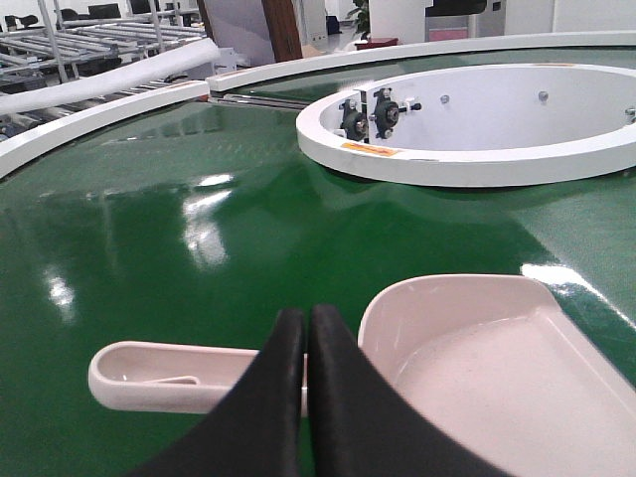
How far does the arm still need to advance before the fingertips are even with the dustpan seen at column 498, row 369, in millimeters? 150 millimeters
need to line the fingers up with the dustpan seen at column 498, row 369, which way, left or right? right
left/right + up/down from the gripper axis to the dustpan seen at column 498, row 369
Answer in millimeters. right: 124 millimeters; down: 130 millimeters
